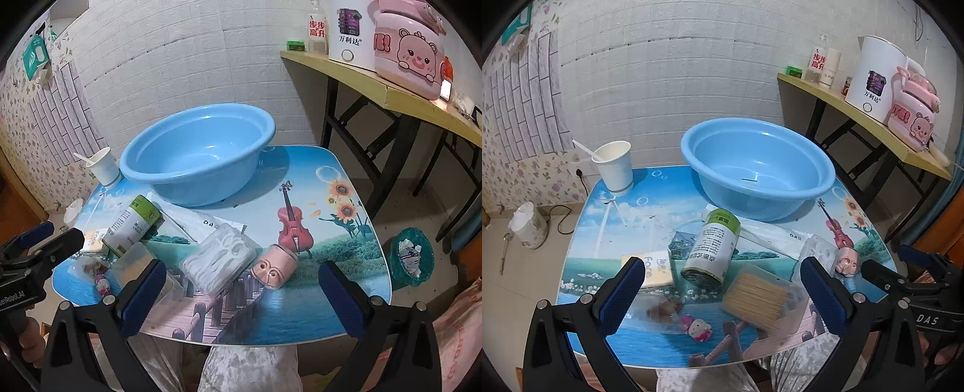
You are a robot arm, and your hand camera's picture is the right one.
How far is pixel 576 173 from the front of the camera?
71.5 centimetres

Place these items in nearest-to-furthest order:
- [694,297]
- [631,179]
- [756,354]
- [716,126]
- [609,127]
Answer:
[756,354]
[694,297]
[631,179]
[716,126]
[609,127]

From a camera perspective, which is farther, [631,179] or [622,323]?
[631,179]

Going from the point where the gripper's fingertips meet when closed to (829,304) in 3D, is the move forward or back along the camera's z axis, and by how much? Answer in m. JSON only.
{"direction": "back", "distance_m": 0.062}

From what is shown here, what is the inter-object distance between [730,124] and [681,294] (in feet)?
1.067

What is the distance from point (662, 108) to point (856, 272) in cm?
76.4

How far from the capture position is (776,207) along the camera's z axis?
0.795ft

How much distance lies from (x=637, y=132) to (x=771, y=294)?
2.425 feet

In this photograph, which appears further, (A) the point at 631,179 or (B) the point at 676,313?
(A) the point at 631,179

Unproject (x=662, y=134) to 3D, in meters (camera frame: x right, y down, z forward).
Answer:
(-0.250, -0.289, 0.696)

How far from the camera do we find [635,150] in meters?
0.719

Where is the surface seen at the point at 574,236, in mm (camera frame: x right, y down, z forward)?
(-243, 53, 231)

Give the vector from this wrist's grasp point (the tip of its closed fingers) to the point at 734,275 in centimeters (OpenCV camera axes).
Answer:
(1.5, 5.5, 9.5)

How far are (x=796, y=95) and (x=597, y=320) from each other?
865mm

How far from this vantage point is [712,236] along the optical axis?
207 mm

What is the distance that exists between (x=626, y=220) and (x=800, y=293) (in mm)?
280

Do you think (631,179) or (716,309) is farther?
(631,179)

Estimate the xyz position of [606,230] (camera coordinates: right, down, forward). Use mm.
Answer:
(-182, 42, 249)

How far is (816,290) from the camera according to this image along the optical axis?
0.271 ft

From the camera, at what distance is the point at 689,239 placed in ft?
0.843

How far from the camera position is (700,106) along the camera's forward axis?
0.642 m

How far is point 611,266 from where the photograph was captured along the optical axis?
0.689 feet

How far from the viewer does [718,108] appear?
0.660m

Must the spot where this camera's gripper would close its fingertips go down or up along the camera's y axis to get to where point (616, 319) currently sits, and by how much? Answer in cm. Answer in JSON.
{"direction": "down", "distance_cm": 1.9}

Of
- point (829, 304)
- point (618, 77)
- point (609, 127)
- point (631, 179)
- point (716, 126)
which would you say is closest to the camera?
point (829, 304)

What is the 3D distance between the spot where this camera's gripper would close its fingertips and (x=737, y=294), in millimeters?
96

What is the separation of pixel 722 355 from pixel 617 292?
0.152 m
